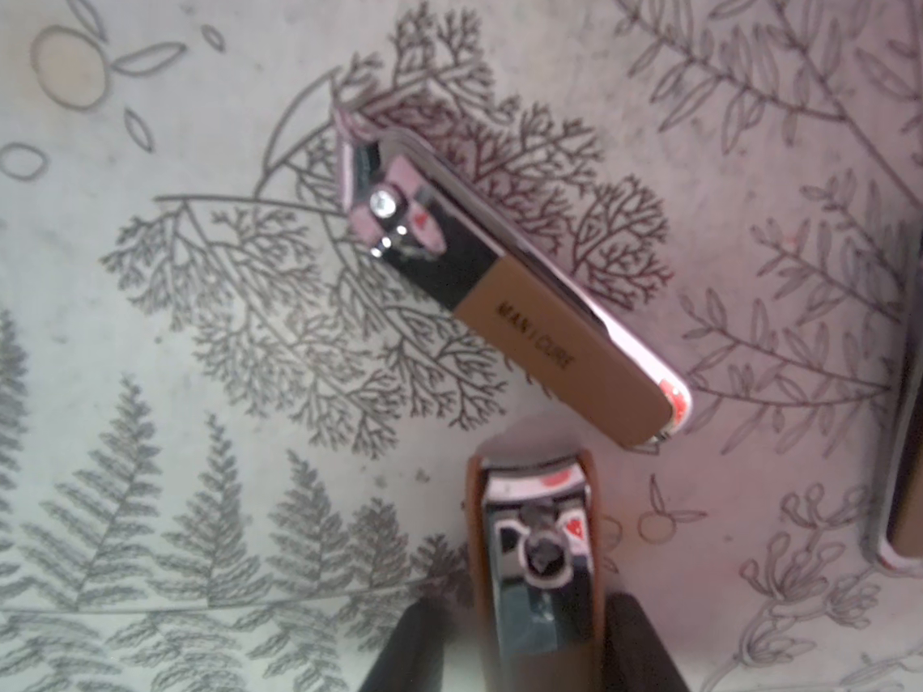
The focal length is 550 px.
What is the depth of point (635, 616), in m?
0.088
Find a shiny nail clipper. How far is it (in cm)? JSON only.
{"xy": [423, 220], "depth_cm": 6.3}
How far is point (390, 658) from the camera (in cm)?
7.9
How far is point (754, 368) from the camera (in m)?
0.083
